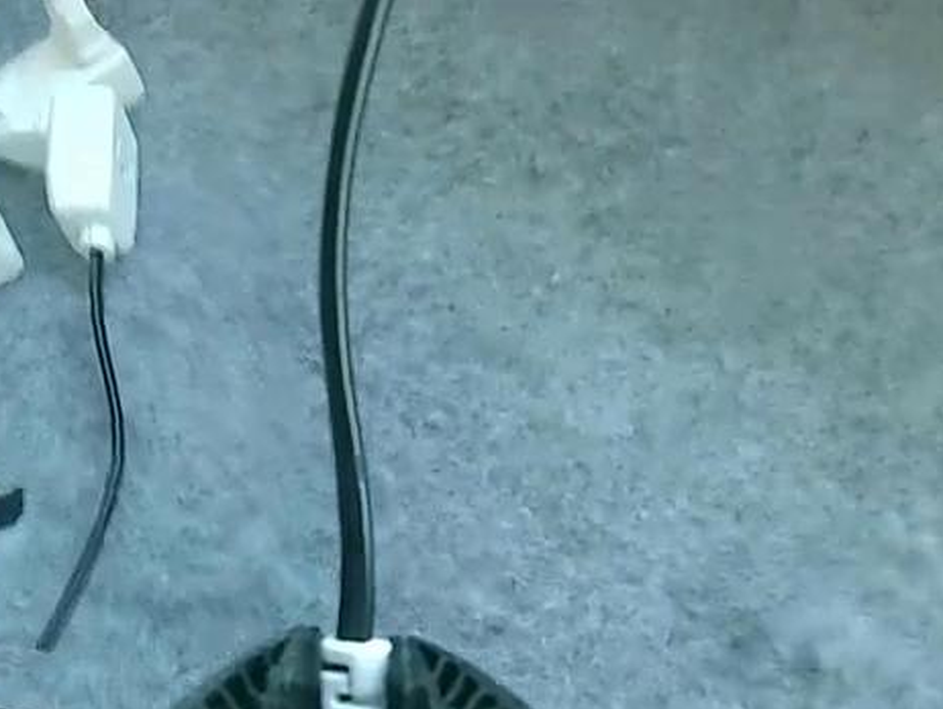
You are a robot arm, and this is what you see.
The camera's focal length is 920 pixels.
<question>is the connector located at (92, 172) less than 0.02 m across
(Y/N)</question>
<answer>N</answer>
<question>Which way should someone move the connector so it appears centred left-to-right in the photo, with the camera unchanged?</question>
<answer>right</answer>
